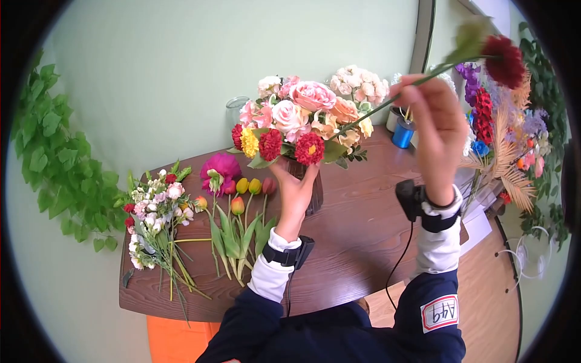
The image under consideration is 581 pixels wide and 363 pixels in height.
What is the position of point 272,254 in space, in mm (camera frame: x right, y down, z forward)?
(-35, 119, 305)

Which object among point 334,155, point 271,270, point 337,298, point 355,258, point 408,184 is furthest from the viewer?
point 355,258

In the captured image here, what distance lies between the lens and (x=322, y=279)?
1.288 ft

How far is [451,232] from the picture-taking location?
0.563ft

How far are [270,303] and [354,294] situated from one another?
7.73 inches

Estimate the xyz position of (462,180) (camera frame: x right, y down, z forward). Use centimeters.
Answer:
(93.9, -3.0, 70.8)

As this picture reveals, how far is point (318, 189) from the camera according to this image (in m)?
0.470

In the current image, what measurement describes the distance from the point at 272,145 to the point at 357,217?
0.349 meters

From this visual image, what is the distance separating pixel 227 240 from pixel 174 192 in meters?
0.191

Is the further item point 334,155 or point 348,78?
point 348,78

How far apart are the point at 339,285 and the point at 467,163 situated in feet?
2.523

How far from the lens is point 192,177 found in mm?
618

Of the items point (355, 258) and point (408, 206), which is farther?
point (355, 258)

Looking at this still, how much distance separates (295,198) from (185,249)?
37.5 cm

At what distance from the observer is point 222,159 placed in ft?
1.789

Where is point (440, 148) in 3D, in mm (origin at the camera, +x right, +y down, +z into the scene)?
(132, -34, 126)

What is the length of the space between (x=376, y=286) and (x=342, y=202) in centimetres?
25.4

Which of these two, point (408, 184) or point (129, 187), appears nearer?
point (408, 184)

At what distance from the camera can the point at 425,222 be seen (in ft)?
0.651

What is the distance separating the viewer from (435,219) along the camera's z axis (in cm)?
17.7

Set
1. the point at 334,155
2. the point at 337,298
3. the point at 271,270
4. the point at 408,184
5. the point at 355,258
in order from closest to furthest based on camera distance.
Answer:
the point at 408,184
the point at 334,155
the point at 271,270
the point at 337,298
the point at 355,258

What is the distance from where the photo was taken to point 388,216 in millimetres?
470

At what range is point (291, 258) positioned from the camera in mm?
321
